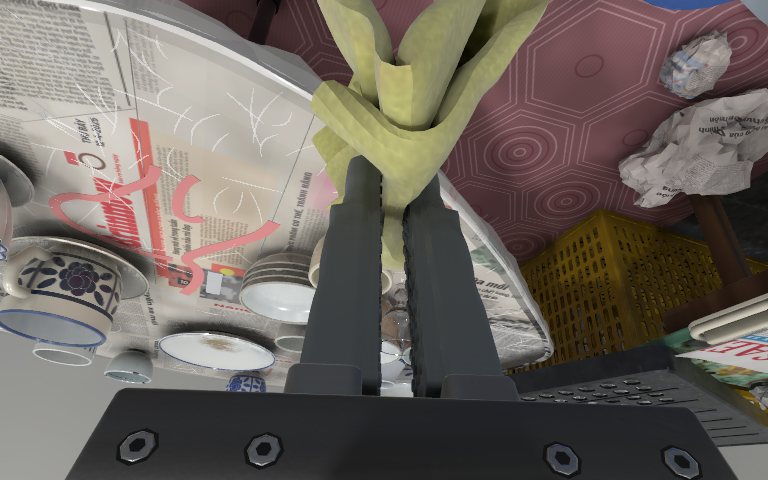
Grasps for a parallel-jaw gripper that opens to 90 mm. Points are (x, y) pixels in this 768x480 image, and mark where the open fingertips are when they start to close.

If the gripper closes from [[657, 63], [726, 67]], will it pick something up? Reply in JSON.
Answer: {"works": true}

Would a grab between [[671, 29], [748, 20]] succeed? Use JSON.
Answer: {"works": false, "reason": "misses"}

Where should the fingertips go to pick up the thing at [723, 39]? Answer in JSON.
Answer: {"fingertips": [[655, 79], [735, 40]]}

